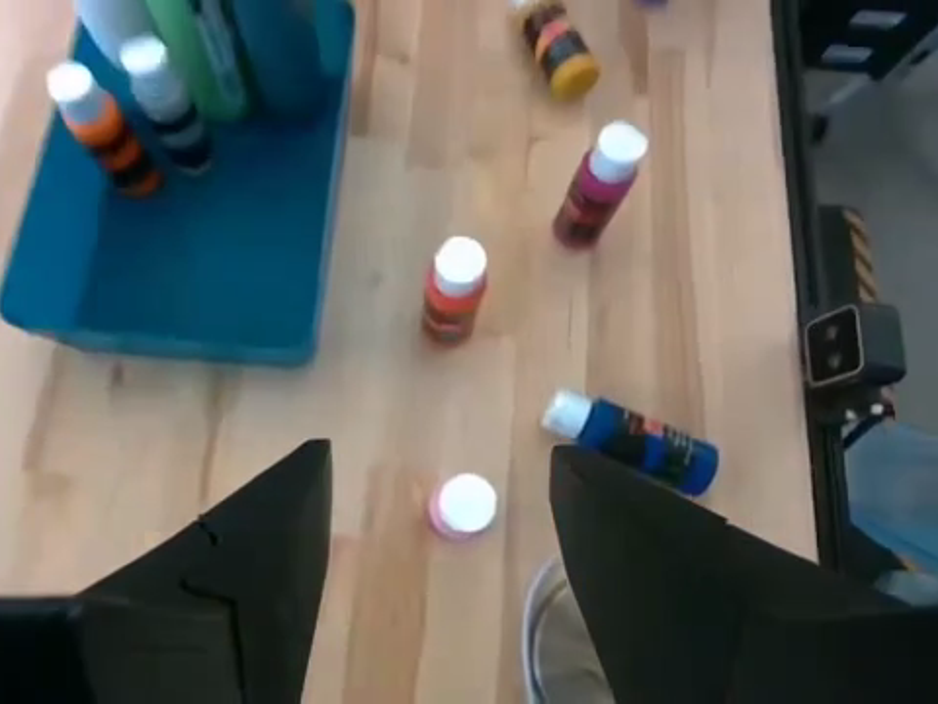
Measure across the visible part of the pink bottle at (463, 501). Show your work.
Real span ≈ 2.9 cm
Edge pixels: (463, 474), (463, 538)
Apparent span = 538 - 474 = 64 px
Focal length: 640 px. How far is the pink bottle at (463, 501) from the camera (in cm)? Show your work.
Depth = focal length * real span / apparent span = 640 * 2.9 / 64 = 29.0 cm
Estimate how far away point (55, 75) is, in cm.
36.3
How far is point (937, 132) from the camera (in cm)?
134.3
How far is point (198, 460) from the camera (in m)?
0.40
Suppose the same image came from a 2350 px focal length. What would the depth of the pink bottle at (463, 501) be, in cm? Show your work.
Depth = focal length * real span / apparent span = 2350 * 2.9 / 64 = 106.5 cm
